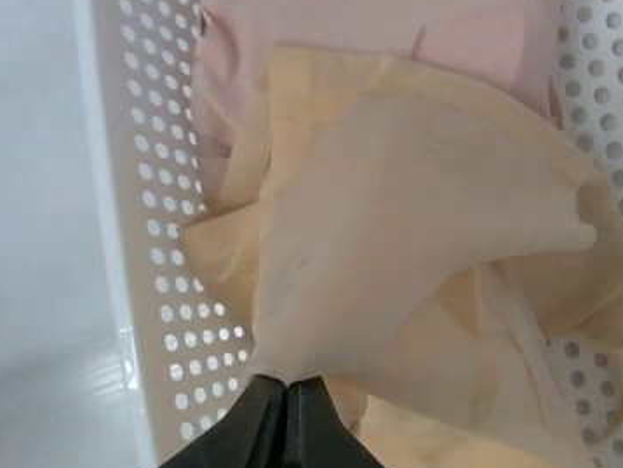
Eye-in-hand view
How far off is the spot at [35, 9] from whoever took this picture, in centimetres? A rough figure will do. 39 centimetres.
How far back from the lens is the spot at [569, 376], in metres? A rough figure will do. 0.27 metres.
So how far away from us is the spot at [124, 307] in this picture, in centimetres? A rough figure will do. 25 centimetres.
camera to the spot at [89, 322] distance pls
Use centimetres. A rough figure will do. 35 centimetres.
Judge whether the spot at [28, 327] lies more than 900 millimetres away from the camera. No.
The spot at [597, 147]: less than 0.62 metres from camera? Yes.
